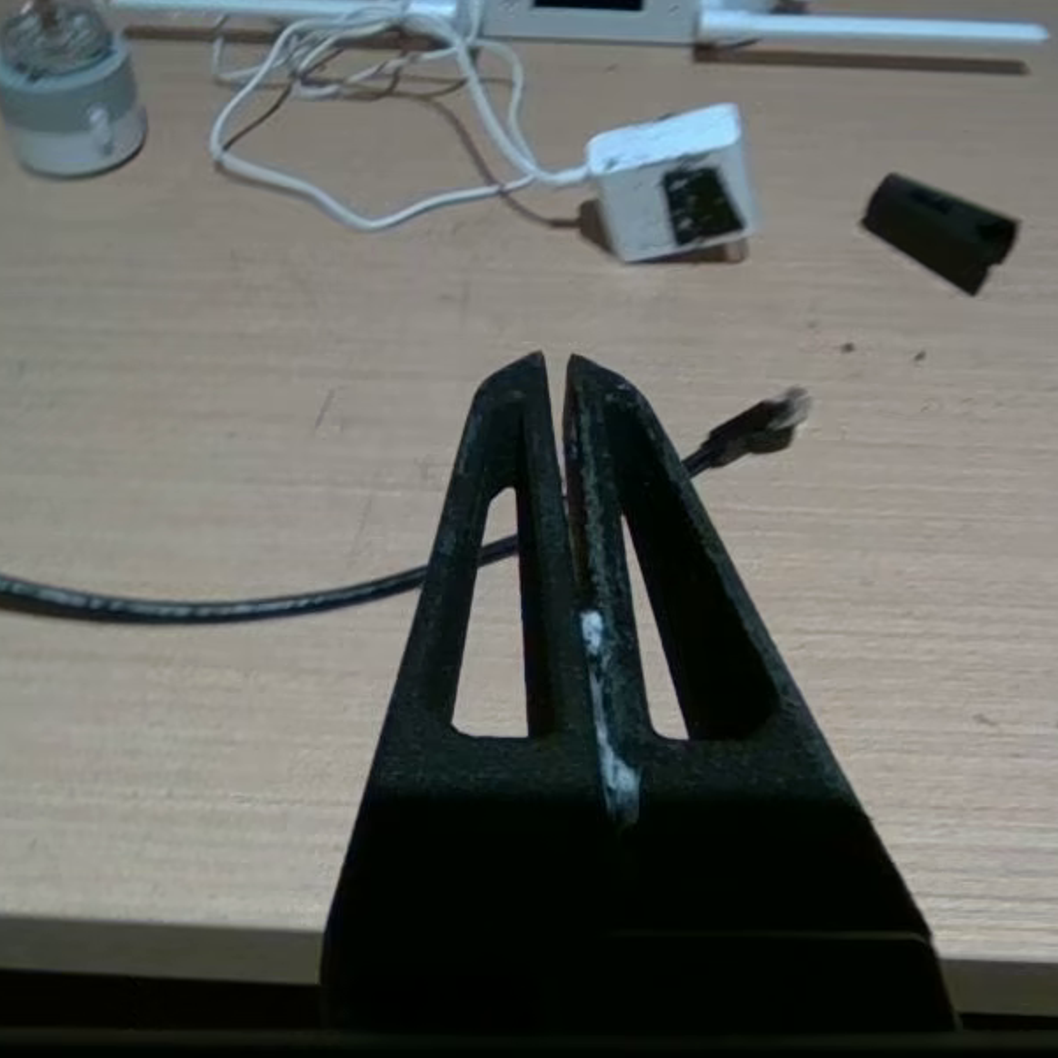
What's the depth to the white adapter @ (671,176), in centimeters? 43.2 cm
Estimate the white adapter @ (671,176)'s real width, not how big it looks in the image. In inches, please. 2.2 in
